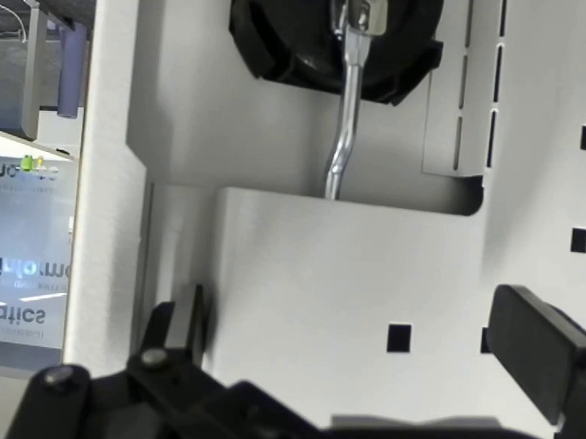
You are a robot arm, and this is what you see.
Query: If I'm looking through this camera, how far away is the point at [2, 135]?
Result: 2.04 m
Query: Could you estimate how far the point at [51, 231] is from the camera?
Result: 2.91 m
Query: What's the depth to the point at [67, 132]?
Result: 2.93 m
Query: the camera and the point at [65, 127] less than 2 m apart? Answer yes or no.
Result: no
